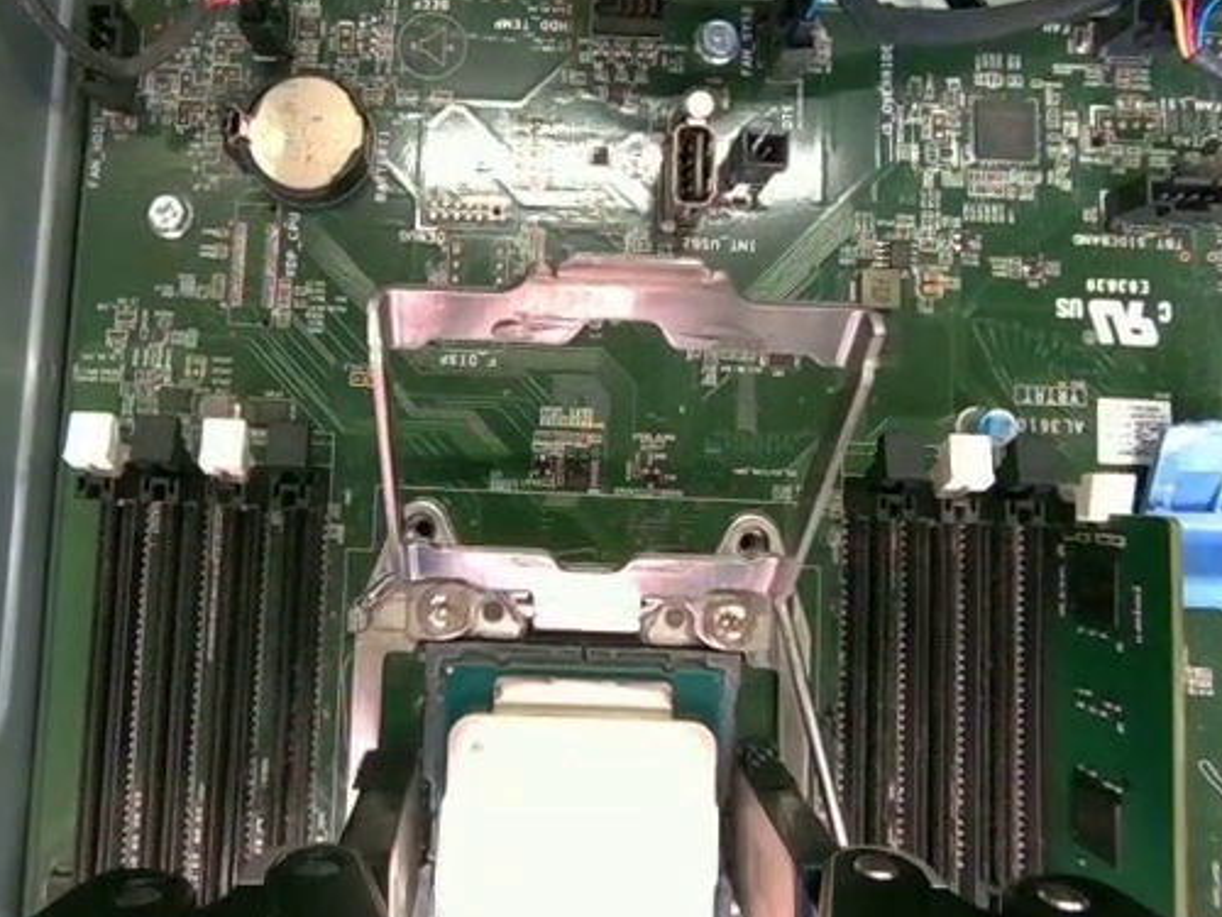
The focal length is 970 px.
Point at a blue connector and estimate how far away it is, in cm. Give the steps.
Position in the image: (1203, 468)
Endpoints: (1201, 607), (1204, 423)
Apparent span = √((1204 − 1201)² + (607 − 423)²) = 184 px
Physical span ≈ 3.0 cm
Depth = focal length × physical span / apparent span = 970 × 3.0 / 184 = 15.8 cm
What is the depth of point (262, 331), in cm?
16.7
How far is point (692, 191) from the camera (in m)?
0.157
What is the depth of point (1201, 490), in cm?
16.0
